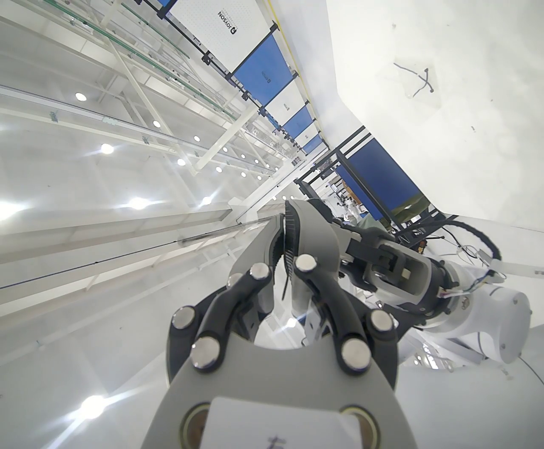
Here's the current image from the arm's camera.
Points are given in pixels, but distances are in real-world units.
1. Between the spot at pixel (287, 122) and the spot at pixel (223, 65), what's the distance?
Looks like 2.56 m.
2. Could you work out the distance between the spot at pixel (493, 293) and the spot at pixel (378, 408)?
The distance is about 0.24 m.
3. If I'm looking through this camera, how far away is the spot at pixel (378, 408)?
About 0.05 m from the camera.
